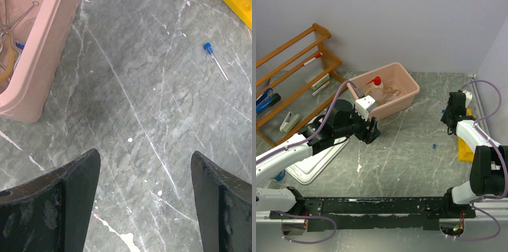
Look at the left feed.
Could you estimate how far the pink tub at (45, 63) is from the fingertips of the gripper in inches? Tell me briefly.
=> 8.1 inches.
